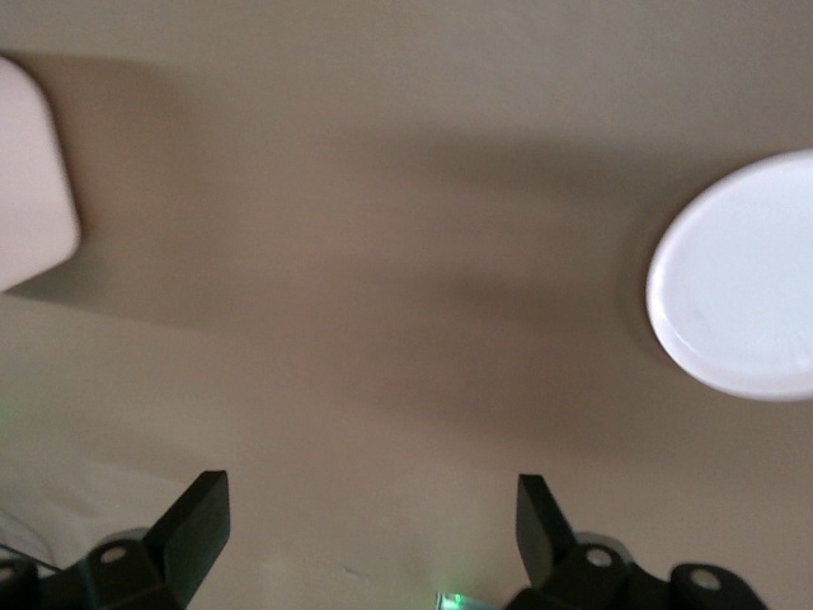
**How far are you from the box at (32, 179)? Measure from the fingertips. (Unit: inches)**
17.4 inches

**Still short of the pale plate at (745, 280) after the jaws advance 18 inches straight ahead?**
No

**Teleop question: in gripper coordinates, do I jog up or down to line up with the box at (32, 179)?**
Up

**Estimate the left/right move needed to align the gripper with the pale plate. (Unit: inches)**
Right by 10.4 inches

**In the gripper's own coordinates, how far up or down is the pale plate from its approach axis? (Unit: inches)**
Up by 2.2 inches

